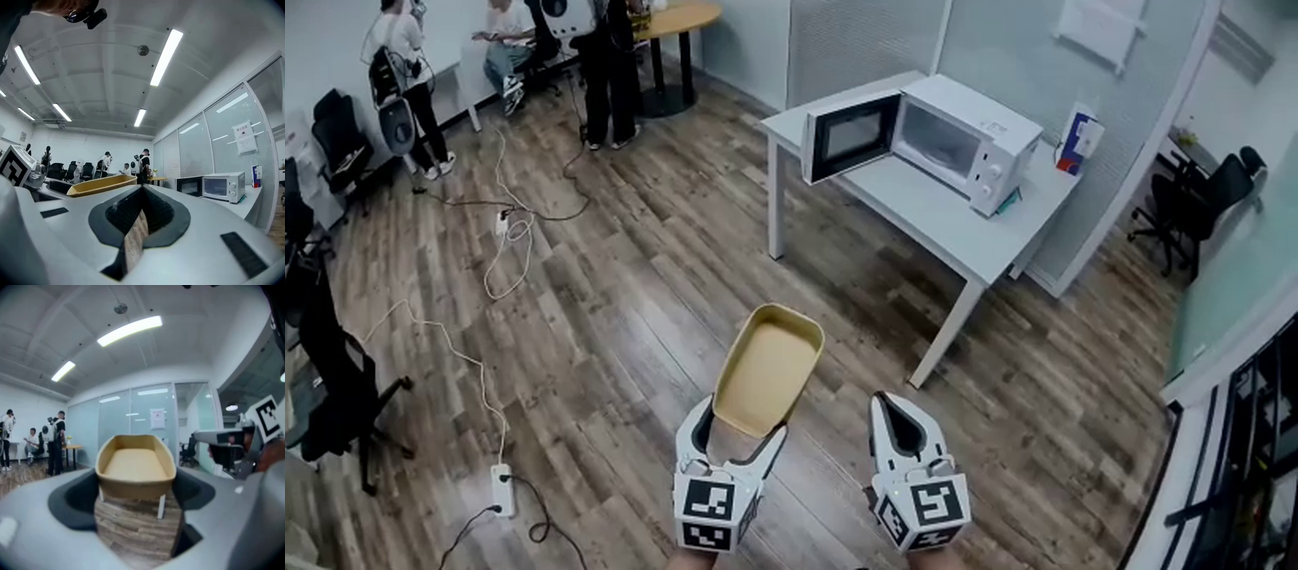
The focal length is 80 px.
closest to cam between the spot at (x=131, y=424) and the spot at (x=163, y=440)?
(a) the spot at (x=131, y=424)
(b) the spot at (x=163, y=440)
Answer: (b) the spot at (x=163, y=440)
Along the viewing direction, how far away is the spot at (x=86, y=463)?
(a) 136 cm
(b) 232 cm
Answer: (b) 232 cm
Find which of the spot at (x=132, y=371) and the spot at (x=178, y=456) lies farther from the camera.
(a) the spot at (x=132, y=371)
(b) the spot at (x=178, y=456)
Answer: (a) the spot at (x=132, y=371)
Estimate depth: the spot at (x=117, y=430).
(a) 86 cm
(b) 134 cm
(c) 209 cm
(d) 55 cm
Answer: (c) 209 cm
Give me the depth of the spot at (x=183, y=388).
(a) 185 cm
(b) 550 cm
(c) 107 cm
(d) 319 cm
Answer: (a) 185 cm
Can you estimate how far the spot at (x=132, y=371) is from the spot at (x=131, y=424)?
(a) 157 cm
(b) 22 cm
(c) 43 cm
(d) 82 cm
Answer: (a) 157 cm
